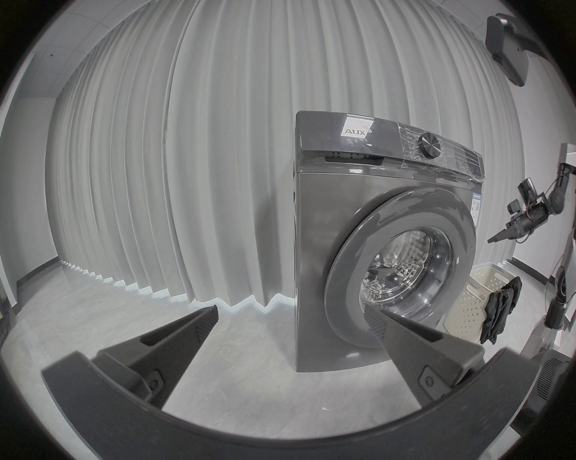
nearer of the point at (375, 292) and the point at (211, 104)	point at (375, 292)
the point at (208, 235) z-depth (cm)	75.6
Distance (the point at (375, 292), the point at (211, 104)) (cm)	102.8
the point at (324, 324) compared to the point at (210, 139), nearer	point at (324, 324)
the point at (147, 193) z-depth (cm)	69.2
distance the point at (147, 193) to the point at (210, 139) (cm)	49.6
